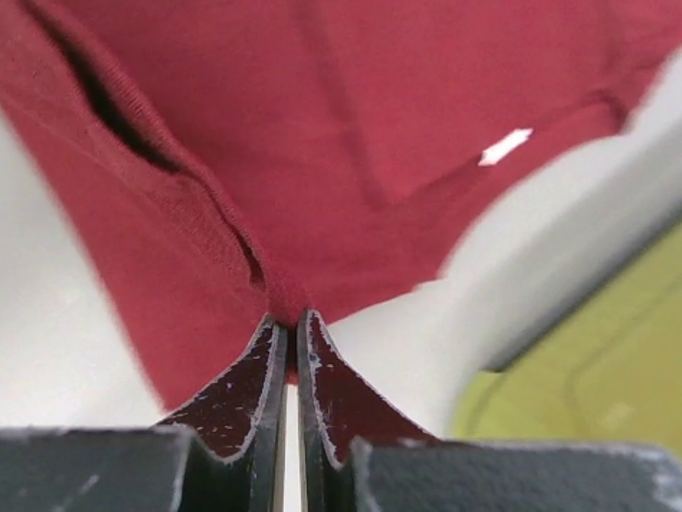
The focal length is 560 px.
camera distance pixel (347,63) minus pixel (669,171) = -140 millimetres
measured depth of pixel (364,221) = 314 millimetres
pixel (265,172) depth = 281 millimetres
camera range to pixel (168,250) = 253 millimetres
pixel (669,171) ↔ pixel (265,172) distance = 314 millimetres
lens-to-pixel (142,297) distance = 262 millimetres
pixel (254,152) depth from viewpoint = 275 millimetres
